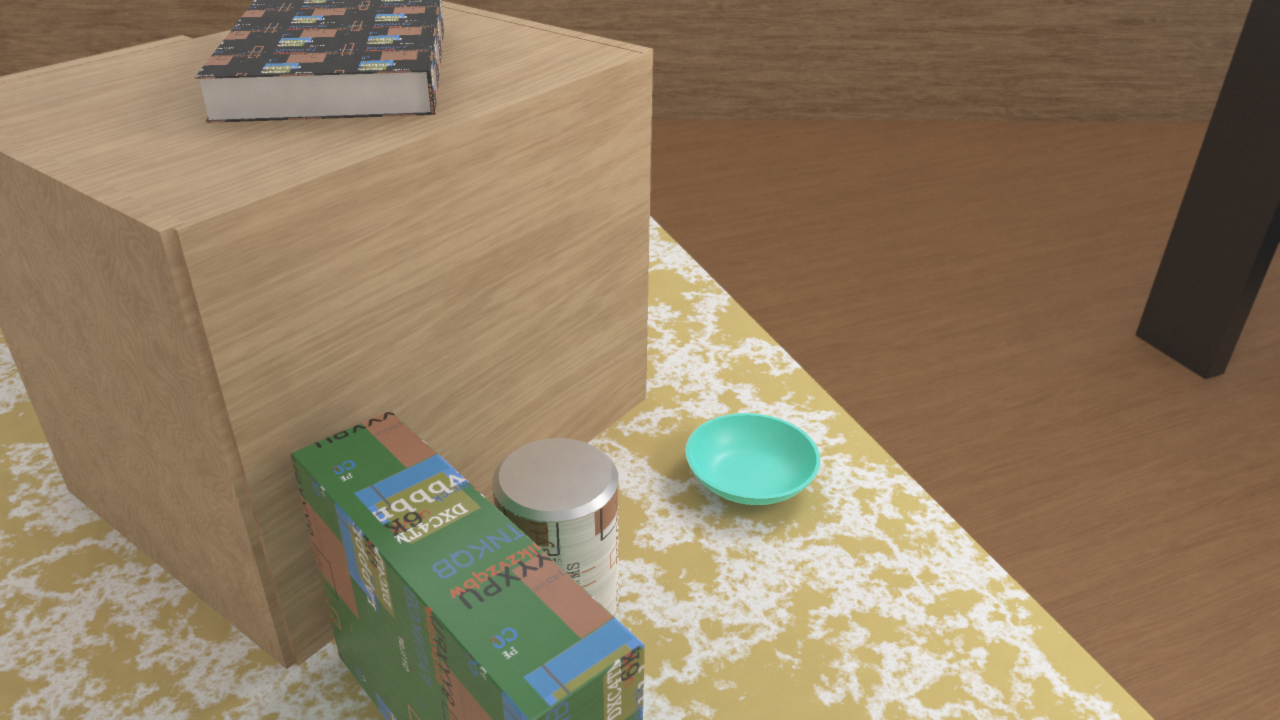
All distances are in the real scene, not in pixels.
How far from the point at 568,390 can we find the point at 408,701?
0.276 metres

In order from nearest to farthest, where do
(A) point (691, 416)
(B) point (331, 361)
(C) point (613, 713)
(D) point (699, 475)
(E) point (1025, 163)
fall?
(C) point (613, 713), (B) point (331, 361), (D) point (699, 475), (A) point (691, 416), (E) point (1025, 163)

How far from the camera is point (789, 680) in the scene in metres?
0.579

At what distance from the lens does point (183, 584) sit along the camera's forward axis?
63.6cm

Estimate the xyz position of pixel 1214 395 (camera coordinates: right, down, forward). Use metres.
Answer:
(1.303, 0.080, 2.190)

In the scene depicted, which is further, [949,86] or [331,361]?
[949,86]

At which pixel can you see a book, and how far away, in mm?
[326,61], 545 mm

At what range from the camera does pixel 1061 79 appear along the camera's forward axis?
3595 millimetres

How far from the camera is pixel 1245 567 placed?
1.744 meters

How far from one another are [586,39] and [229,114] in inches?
10.00

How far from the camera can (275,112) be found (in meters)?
0.537

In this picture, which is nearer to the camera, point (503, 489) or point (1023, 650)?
point (503, 489)

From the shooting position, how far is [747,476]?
72.8 centimetres

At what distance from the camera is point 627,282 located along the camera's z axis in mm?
731

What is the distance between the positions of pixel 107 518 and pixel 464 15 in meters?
0.446

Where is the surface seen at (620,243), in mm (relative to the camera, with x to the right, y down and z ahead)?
(-14, -85, 705)

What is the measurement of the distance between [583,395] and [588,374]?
0.056ft

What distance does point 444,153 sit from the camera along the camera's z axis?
53.4 cm
